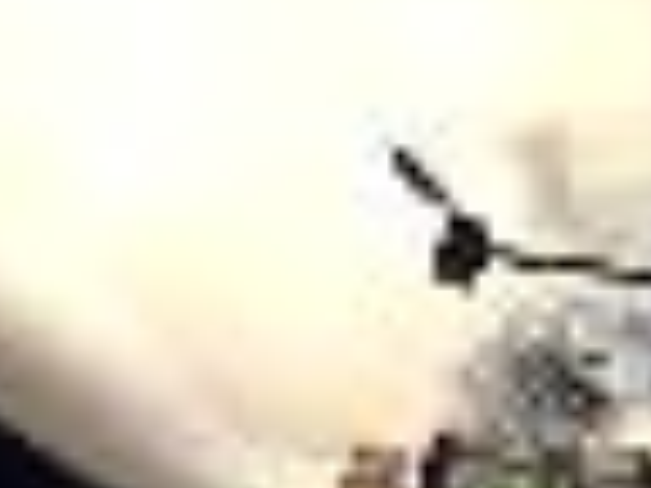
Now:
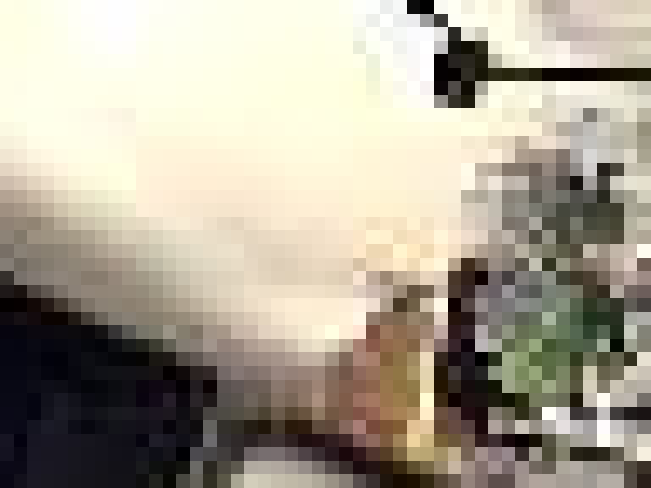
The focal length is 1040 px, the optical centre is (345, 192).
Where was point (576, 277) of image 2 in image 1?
[553, 458]
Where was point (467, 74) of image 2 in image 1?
[465, 254]
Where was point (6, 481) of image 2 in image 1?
out of view
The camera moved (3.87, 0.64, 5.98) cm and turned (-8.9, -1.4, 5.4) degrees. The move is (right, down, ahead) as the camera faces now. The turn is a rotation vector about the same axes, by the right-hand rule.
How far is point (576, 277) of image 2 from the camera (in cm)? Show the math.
Match in image 1: (553, 458)
Lens distortion: too large to triangulate
Estimated depth ≈ 164.8 cm
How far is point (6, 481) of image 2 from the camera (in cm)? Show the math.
Match in image 1: out of view, so can't triangulate
Estimated depth ≈ 513.9 cm
